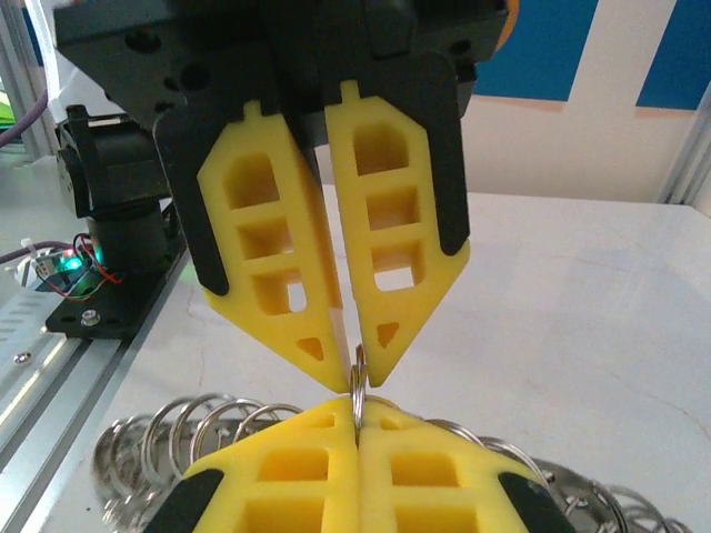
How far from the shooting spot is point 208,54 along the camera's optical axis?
0.291 feet

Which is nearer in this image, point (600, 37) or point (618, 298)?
point (618, 298)

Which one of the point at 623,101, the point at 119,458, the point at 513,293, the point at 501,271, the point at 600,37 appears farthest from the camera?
the point at 623,101

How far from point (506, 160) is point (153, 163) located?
544 mm

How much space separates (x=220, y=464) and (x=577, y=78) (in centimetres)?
73.6

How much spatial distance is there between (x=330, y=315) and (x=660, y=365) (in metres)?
0.377

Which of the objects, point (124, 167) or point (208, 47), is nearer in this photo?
point (208, 47)

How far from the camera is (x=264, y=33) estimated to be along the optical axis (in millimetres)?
88

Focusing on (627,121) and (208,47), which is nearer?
(208,47)

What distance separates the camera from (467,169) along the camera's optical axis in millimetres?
707

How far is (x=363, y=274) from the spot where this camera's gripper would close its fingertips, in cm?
3.2

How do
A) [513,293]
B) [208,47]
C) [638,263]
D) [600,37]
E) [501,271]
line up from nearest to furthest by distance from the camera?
[208,47]
[513,293]
[501,271]
[638,263]
[600,37]

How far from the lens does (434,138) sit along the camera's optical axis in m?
0.087

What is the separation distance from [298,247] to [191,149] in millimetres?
29

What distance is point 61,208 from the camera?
1.745ft

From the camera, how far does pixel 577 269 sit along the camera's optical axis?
1.584 ft

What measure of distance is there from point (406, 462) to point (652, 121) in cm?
79.9

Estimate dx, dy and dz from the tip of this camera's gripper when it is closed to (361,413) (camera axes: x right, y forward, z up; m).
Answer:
(0.000, -0.011, 0.006)

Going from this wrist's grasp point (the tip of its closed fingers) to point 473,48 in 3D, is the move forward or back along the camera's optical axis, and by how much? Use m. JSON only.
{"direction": "forward", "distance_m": 0.018}

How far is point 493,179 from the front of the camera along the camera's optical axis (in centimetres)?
71.5

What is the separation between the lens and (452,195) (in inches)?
3.51

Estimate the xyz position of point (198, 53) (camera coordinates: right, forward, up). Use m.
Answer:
(-0.032, 0.089, 0.044)

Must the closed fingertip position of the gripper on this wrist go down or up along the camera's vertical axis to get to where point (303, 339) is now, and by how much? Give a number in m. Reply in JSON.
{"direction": "up", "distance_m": 0.017}

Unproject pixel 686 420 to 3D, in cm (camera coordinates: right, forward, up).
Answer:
(24.0, 31.2, -11.1)

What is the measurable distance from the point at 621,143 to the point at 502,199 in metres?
0.235

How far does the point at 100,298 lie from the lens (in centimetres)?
37.0

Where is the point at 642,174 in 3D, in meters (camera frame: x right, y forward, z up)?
(0.482, 0.720, 0.153)
